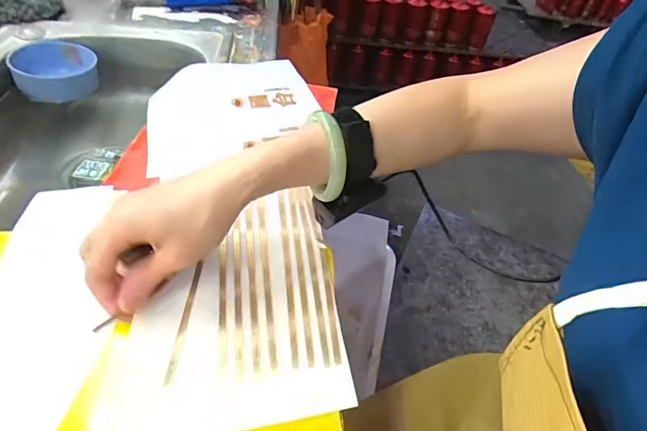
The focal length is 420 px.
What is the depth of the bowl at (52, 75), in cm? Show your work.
Endpoints: (5, 62), (97, 62)
Real size ≈ 14.2 cm
Size in pixels = 97 - 5 = 92 px
Depth = focal length × real size / size in pixels = 420 × 14.2 / 92 = 64.8 cm
